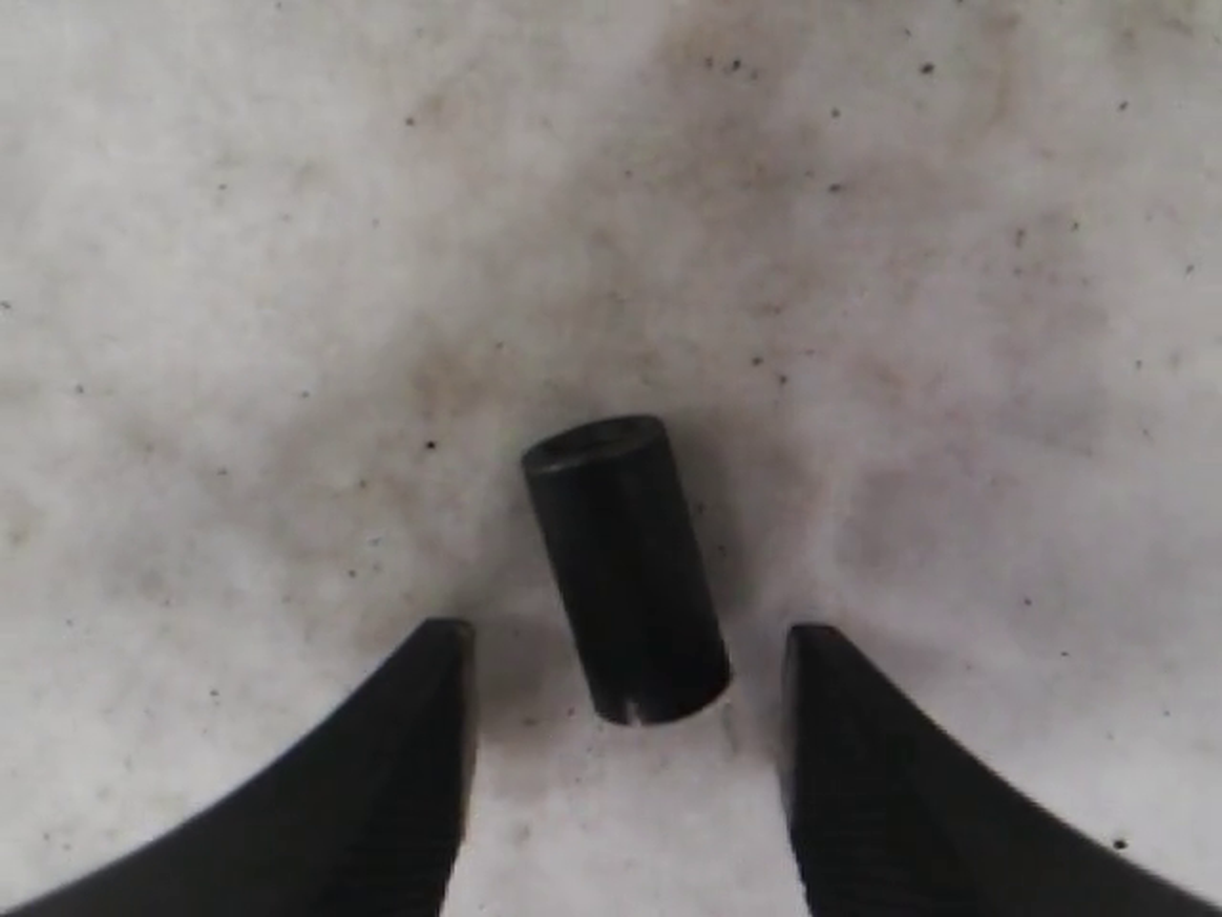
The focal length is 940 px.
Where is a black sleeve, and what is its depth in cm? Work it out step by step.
Pixel: (629, 570)
Opposite edges: (587, 425), (670, 721)
Size in the image = √((670 - 587)² + (721 - 425)²) = 307 px
Real size ≈ 3.6 cm
Depth = focal length · real size / size in the image = 940 · 3.6 / 307 = 11.0 cm
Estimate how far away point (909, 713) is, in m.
0.09
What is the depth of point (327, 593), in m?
0.12
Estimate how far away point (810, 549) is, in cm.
12.2
